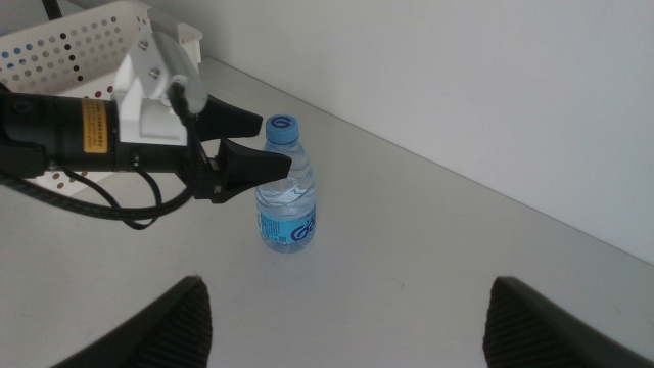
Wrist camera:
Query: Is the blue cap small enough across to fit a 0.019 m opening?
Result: no
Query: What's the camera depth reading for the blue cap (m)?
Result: 0.438 m
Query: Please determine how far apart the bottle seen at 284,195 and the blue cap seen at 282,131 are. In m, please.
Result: 0.070 m
